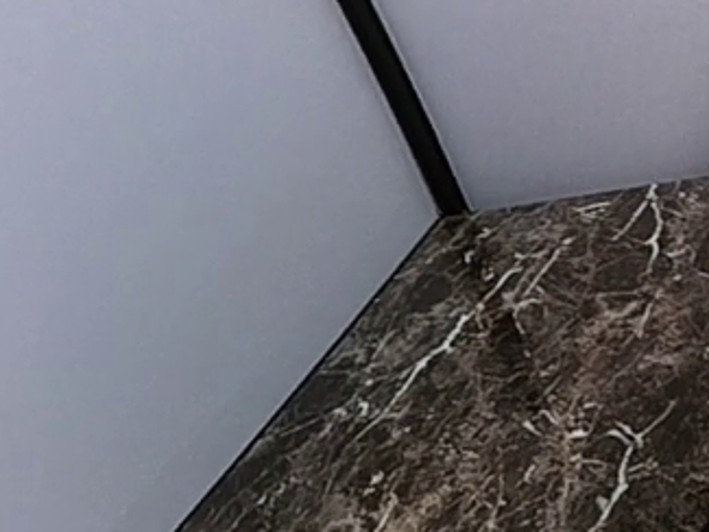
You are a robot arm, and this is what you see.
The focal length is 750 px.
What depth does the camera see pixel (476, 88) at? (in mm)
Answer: about 953 mm
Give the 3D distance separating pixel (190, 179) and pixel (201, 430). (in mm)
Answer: about 250 mm
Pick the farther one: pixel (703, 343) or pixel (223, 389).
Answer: pixel (223, 389)
